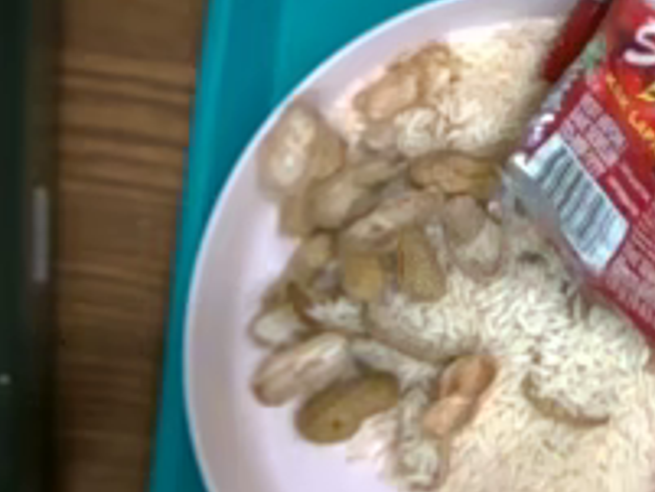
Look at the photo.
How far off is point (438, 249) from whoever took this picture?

27.1 cm, roughly.

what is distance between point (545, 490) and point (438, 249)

Somewhere around 6.8 cm.

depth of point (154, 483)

Depth: 27.6 cm.

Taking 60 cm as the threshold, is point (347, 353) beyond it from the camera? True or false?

false

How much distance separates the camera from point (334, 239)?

27.6 cm, roughly.

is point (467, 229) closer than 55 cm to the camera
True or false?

true

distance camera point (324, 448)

Around 28.0 cm.

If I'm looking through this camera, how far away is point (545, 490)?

26.9 cm, roughly.

